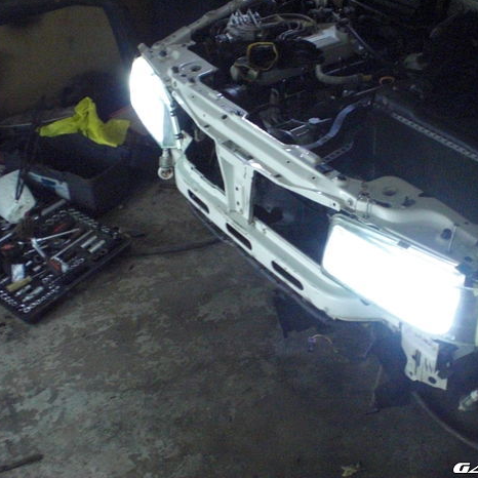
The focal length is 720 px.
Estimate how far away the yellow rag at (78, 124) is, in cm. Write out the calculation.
Edges: (39, 128), (125, 141)
True size ≈ 35.0 cm
Size in the image = √((125 - 39)² + (141 - 128)²) = 87 px
Distance from the camera = focal length · true size / size in the image = 720 · 35.0 / 87 = 289.7 cm
